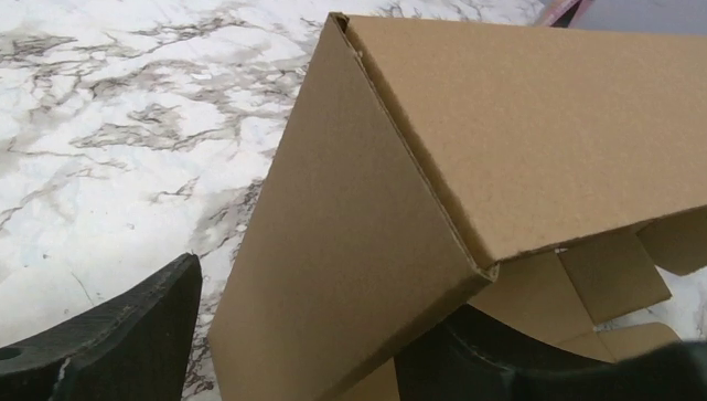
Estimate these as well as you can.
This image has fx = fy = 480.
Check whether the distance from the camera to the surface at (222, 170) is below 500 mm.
Yes
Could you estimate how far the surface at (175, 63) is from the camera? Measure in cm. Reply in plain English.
Along the camera's viewing axis, the surface at (175, 63) is 34.3 cm out.
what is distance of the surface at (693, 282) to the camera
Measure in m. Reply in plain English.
Measured from the camera, the surface at (693, 282) is 0.428 m away.
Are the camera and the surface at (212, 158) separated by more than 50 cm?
No
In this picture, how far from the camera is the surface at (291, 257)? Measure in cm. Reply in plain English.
From the lens, the surface at (291, 257) is about 12.6 cm away.
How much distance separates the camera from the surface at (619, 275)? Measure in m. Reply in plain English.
The estimated depth of the surface at (619, 275) from the camera is 0.343 m.
